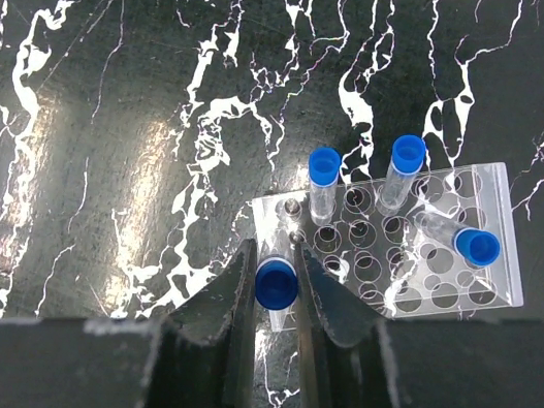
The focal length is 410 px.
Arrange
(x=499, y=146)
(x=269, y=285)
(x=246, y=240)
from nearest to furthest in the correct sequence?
(x=269, y=285) → (x=246, y=240) → (x=499, y=146)

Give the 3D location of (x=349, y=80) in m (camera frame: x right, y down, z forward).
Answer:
(0.047, -0.075, 0.243)

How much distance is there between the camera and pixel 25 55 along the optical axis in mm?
275

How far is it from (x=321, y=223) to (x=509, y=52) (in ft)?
0.485

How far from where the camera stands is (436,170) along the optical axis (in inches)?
9.42

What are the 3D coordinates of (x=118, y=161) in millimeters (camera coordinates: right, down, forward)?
(-102, -28, 270)

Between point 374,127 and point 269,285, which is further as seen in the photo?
point 374,127

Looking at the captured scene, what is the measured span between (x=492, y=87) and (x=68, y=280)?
0.986 ft

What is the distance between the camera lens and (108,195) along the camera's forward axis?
27.3 cm

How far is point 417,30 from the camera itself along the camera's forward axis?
235mm

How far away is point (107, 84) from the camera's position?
0.267m

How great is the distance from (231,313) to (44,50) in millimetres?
270

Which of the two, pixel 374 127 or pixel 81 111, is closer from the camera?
pixel 374 127

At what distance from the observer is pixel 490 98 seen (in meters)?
0.232

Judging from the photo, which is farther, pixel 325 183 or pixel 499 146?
pixel 499 146

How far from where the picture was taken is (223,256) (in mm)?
264

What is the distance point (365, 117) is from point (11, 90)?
0.788 feet

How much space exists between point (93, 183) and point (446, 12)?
247 millimetres

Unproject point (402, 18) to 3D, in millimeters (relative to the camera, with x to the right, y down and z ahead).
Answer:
(77, -111, 236)

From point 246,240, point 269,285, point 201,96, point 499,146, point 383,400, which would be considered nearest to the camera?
point 383,400

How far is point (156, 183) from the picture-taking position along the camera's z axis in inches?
10.52

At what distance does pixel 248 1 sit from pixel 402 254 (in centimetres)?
18.3

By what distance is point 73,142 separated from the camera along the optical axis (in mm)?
274
